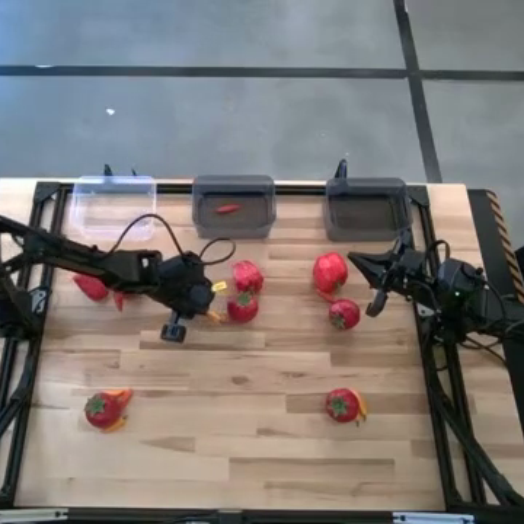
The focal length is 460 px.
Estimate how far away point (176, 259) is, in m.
0.849
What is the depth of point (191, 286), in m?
0.938
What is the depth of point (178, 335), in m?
0.944
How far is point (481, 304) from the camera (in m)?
0.850
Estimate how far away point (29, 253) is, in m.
0.697
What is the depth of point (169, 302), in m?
0.929
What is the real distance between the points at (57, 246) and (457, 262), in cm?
67.3
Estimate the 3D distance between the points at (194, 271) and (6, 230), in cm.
32.5
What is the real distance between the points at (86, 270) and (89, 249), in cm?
3.5
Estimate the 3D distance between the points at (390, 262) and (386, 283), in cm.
4.4
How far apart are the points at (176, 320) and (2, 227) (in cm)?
39.2
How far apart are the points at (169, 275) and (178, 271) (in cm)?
2.1
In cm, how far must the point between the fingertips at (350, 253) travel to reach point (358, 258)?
2.1
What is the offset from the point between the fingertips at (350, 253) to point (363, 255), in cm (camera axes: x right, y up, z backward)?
2.3, -0.3, 1.2
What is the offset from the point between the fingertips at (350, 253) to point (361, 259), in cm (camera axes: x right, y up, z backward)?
1.8, -1.2, 1.6
